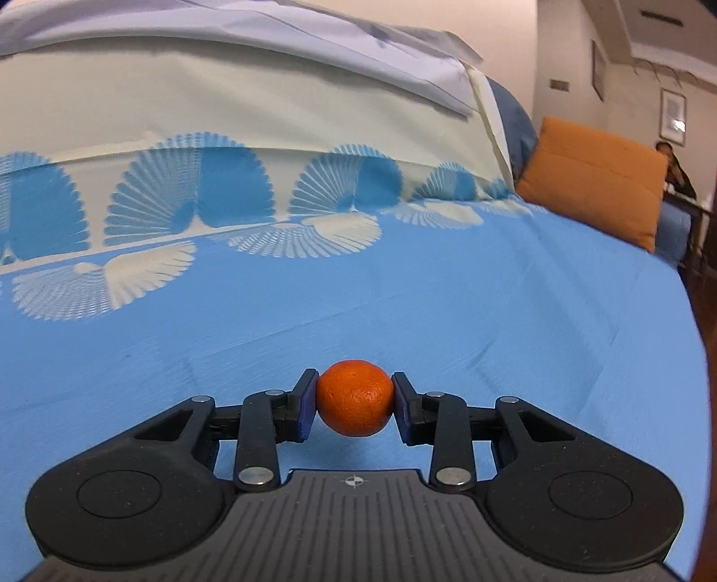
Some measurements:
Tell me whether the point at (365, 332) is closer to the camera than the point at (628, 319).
yes
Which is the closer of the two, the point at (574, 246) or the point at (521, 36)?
the point at (574, 246)
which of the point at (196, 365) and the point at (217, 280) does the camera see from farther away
the point at (217, 280)
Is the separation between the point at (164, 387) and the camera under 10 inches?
yes
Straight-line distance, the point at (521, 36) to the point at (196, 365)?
approx. 68.7 inches
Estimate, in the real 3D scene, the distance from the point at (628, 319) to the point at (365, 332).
approx. 13.7 inches
